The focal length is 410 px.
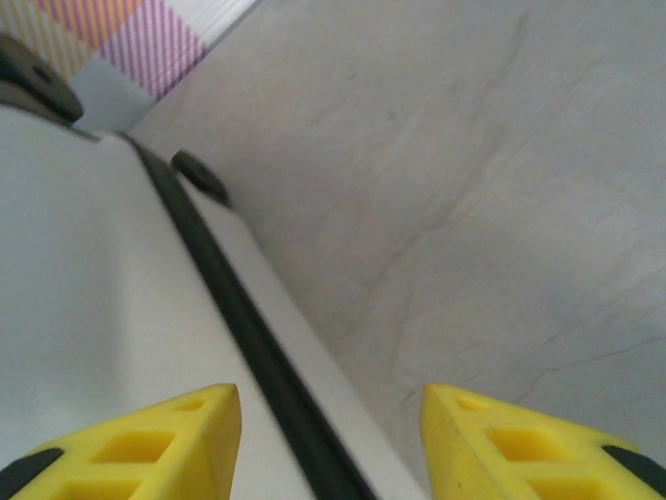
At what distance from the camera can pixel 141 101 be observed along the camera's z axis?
47.8 cm

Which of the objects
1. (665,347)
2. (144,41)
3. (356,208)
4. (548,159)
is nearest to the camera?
(665,347)

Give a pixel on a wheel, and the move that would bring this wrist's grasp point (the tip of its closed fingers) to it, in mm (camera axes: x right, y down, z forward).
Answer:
[198,175], offset (-113, -101, 263)

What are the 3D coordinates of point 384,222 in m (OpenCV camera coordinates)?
(0.045, -0.022, 0.318)

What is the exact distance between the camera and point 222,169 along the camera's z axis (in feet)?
1.333

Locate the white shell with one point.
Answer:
(94,271)

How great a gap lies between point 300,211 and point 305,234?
0.88 inches

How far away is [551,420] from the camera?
7.1 cm

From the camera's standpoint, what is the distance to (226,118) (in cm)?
42.4

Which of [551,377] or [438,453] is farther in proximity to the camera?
[551,377]

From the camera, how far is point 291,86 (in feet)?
1.304

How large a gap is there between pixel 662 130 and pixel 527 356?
0.545 ft

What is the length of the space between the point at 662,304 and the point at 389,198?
0.602 ft

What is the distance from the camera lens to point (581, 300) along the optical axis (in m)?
0.249

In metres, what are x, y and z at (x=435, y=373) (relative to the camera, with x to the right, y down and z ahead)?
(0.072, 0.081, 0.272)

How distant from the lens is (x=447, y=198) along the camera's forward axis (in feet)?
0.990

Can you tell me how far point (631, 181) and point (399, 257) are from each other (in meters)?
0.155

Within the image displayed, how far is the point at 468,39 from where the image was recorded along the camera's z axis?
33.1 centimetres

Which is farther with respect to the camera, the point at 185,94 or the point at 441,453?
the point at 185,94
